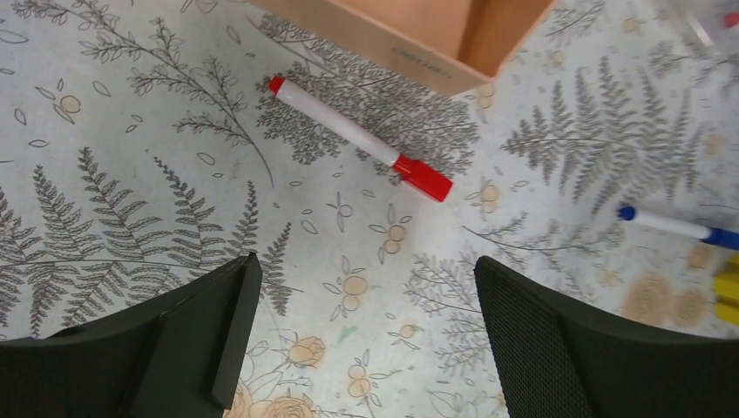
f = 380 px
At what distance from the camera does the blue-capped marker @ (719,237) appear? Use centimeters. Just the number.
25.8
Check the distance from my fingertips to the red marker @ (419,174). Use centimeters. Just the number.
6.5
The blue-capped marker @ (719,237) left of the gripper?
No.
